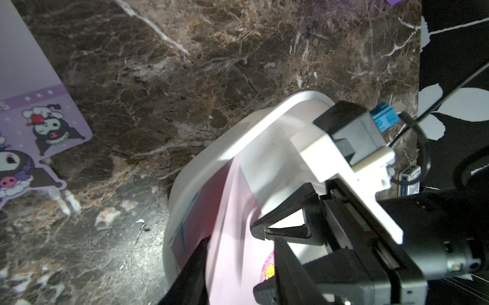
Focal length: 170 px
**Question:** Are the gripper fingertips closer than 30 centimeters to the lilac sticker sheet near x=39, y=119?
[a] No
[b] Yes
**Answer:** [b]

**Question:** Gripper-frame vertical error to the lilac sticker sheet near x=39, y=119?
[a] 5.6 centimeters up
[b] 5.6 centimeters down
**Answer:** [a]

